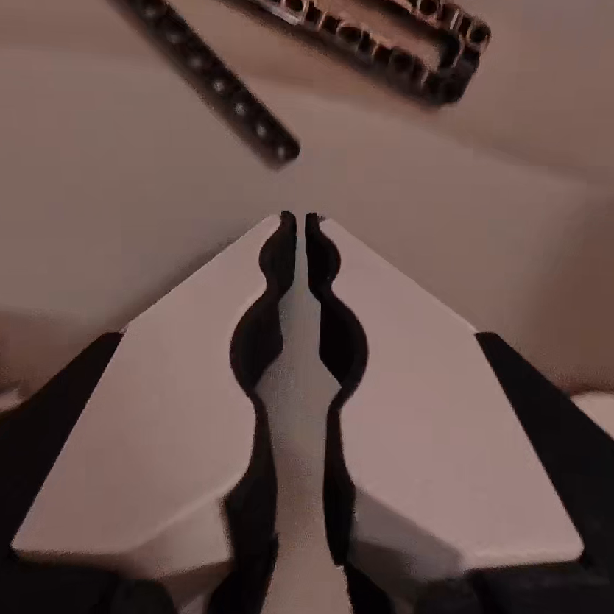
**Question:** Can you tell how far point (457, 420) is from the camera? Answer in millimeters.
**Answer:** approx. 81 millimeters

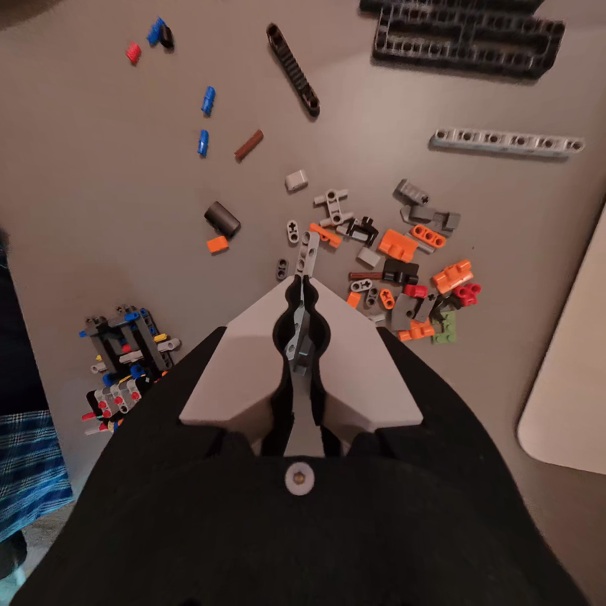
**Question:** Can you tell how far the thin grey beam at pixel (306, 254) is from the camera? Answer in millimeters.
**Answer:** approx. 186 millimeters

